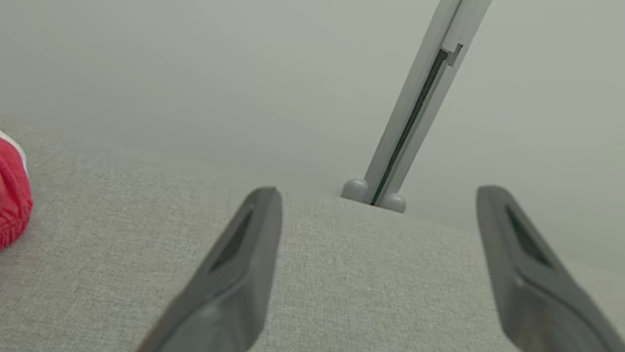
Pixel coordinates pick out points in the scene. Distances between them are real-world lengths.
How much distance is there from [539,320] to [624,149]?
83.9 centimetres

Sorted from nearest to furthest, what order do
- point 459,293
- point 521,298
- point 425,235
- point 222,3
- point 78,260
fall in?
point 521,298 → point 78,260 → point 459,293 → point 425,235 → point 222,3

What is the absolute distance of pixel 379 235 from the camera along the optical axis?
0.441m

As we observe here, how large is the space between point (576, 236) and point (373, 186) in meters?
0.388

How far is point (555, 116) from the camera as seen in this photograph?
0.732 metres

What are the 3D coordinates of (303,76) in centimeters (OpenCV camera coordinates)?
(-1.1, -14.7, 73.0)

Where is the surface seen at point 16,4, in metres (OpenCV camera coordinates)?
(-0.377, -0.222, 0.678)

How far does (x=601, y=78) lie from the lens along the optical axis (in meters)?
0.698

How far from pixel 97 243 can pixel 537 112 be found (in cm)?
64.8

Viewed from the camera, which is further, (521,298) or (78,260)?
(78,260)

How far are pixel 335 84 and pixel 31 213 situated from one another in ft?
1.580

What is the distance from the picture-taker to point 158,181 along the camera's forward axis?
41.1 centimetres

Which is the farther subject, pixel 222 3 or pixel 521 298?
pixel 222 3

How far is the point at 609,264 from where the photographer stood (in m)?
0.862

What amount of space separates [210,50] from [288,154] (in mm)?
196

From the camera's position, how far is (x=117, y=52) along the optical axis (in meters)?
0.711

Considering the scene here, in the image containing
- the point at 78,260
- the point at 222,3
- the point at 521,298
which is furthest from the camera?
the point at 222,3

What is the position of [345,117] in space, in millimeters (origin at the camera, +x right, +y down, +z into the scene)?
(53, -92, 764)

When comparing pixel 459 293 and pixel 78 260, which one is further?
pixel 459 293

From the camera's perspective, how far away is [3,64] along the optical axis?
717 millimetres

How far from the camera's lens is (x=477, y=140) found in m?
0.762

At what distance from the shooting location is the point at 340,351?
11.72 inches

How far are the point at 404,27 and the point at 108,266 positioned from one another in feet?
1.745
